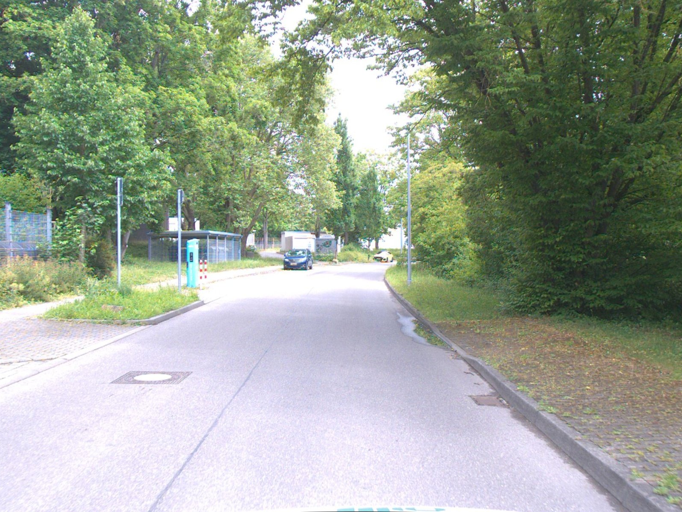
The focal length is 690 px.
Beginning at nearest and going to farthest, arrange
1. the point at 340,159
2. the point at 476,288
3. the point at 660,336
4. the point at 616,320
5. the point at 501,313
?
the point at 660,336 < the point at 616,320 < the point at 501,313 < the point at 476,288 < the point at 340,159

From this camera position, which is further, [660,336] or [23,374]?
[660,336]

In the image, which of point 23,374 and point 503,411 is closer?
point 503,411

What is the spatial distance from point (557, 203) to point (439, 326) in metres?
3.31

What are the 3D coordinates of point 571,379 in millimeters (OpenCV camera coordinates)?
(2600, 1320, 7705)

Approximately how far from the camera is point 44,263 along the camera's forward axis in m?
18.3

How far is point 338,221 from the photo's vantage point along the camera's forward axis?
67945mm

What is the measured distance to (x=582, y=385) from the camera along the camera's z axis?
24.3 feet

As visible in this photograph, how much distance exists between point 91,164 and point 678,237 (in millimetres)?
16130

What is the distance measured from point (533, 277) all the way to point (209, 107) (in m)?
29.4

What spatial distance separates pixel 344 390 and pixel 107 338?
5.48 meters

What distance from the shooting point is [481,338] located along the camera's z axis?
11868mm

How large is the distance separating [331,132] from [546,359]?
51.4 metres

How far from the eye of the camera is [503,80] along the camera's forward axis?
33.7ft

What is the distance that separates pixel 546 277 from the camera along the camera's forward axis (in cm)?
1411

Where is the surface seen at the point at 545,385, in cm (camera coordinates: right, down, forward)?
(220, 133, 736)

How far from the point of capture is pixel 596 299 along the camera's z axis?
13696 millimetres

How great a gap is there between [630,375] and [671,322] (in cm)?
604

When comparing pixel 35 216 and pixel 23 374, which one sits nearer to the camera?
pixel 23 374

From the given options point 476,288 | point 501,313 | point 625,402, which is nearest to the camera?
point 625,402

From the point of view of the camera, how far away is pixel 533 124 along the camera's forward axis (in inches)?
540

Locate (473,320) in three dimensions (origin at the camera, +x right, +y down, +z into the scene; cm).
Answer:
(276, 127, 1431)

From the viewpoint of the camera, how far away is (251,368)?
9.01 meters
